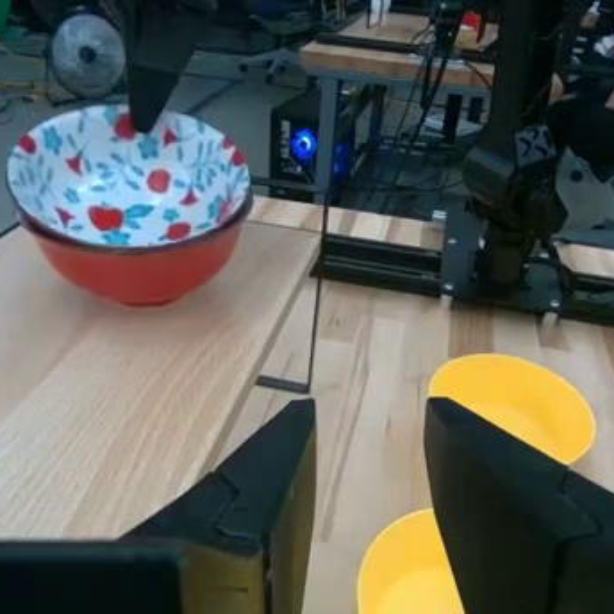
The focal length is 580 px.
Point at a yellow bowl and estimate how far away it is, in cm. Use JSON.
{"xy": [504, 386], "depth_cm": 47.1}
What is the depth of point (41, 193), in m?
0.301
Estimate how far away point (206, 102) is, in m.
3.988
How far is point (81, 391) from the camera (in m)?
0.260
